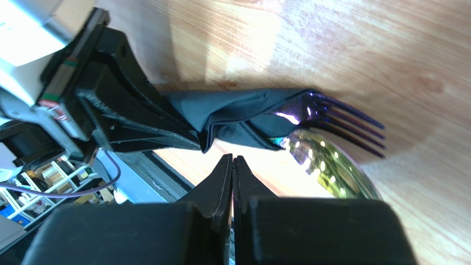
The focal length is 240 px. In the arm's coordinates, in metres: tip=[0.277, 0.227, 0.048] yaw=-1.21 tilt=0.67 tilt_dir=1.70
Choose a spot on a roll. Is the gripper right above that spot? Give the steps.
Roll: pixel (237, 110)
Where the gripper would land: (256, 134)
Error right in the picture ≈ -0.014 m
Error up in the picture ≈ 0.017 m
Picture right, in the arm's axes = (cos(yaw), sin(yaw)) = (cos(-1.21), sin(-1.21)) = (0.353, -0.936)
Picture up, in the arm's axes = (-sin(yaw), cos(yaw)) = (0.936, 0.353)
Move = error right · picture right + error up · picture up = -0.014 · (0.353, -0.936) + 0.017 · (0.936, 0.353) = (0.011, 0.019) m
Target = tip + move = (0.277, 0.227) + (0.011, 0.019) = (0.288, 0.246) m
Length of the move = √(0.011² + 0.019²) = 0.022 m
Lined up (within 0.02 m)? 0.022 ≥ 0.02, so no
